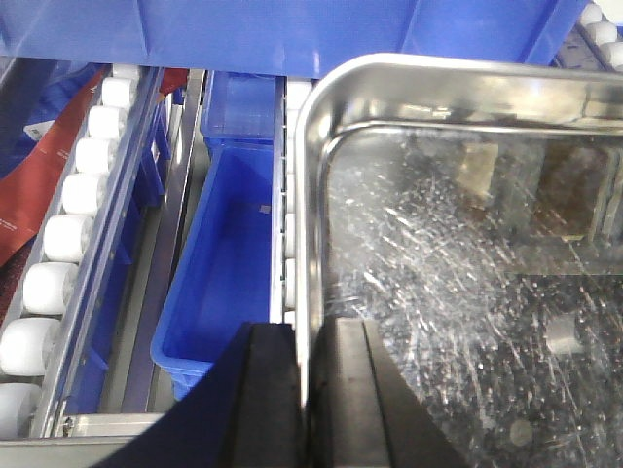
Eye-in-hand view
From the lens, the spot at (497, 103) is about 210 mm away.
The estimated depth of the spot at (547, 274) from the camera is 181 mm.
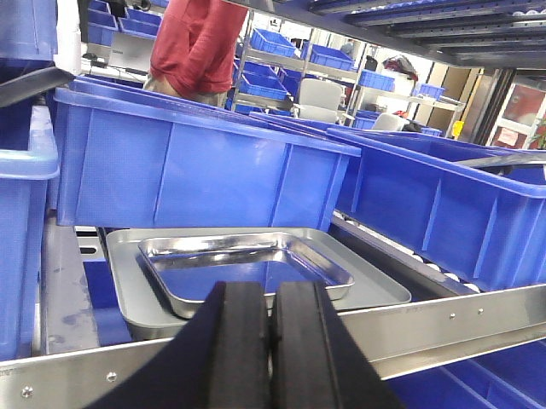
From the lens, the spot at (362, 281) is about 585 mm away.
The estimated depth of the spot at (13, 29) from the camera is 586 mm.
